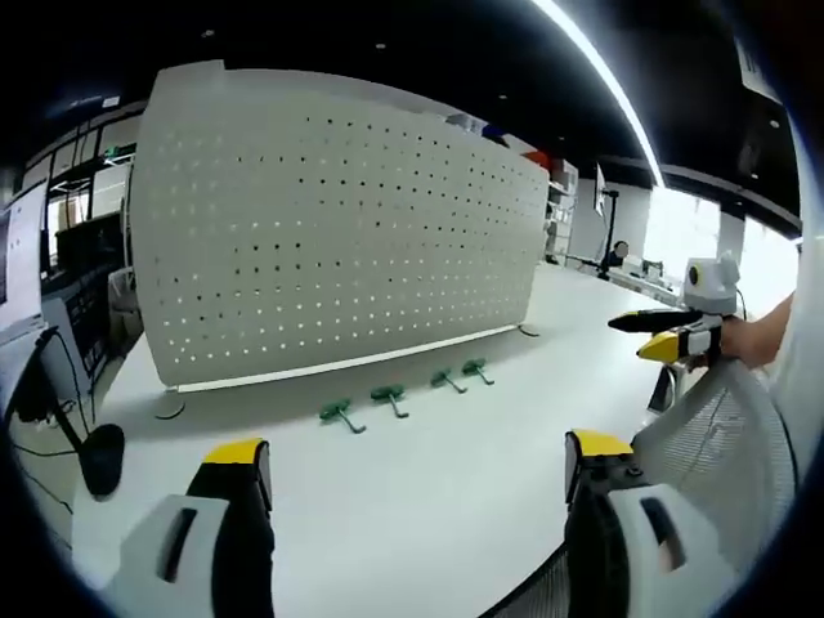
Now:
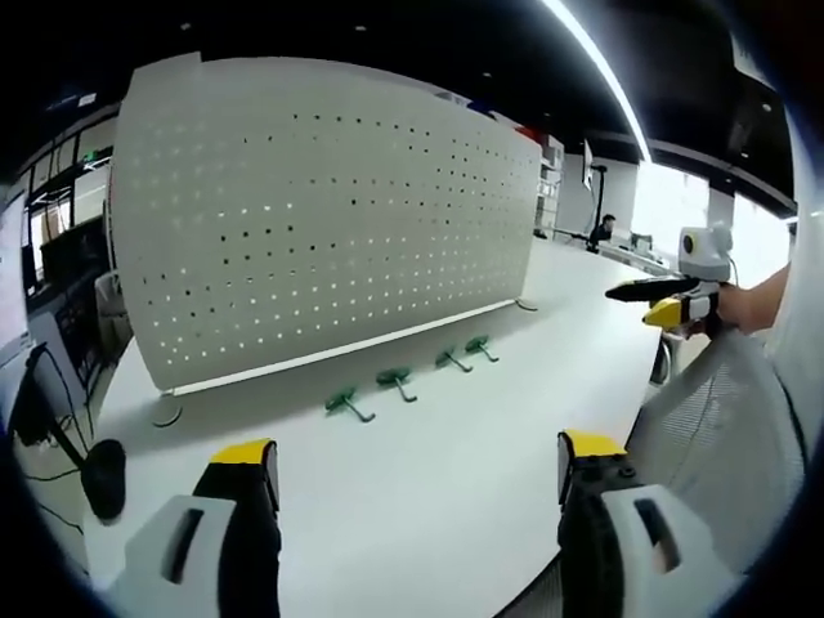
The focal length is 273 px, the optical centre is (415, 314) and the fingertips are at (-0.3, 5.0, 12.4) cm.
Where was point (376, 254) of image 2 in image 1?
[380, 274]
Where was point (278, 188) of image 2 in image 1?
[289, 205]
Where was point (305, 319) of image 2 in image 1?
[308, 333]
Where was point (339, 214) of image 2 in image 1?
[345, 234]
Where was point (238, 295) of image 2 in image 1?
[246, 304]
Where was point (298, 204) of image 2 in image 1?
[307, 221]
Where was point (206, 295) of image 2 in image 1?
[216, 301]
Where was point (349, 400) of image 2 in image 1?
[343, 411]
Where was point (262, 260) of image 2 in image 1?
[270, 273]
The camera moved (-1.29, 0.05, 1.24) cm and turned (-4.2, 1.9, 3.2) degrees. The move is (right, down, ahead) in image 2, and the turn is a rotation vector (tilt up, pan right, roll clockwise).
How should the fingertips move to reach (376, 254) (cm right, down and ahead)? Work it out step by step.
Same point in image 1: (380, 274)
Lens distortion: small
Without the rotation = (380, 274) rotated by (4.2, -1.9, -3.2) degrees = (367, 255)
Disparity in x = 367 - 376 = -9 px, too small to triangulate
Estimated depth ~ 35.1 cm
Right of the camera ~ -5.1 cm
Down from the camera ~ -7.9 cm
Offset = (right, down, depth) - fingertips = (-5.1, -7.9, 35.1) - (-0.3, 5.0, 12.4) = (-4.8, -12.9, 22.7) cm
Is that point where the fingertips would close? no
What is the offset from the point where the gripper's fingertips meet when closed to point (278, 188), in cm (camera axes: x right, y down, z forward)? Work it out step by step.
Same point in image 1: (289, 205)
Lens distortion: too large to triangulate
Estimated depth ~ 24.3 cm
Right of the camera ~ -14.6 cm
Down from the camera ~ -13.5 cm
Offset = (right, down, depth) - fingertips = (-14.6, -13.5, 24.3) - (-0.3, 5.0, 12.4) = (-14.3, -18.5, 11.9) cm
Is that point where the fingertips would close? no
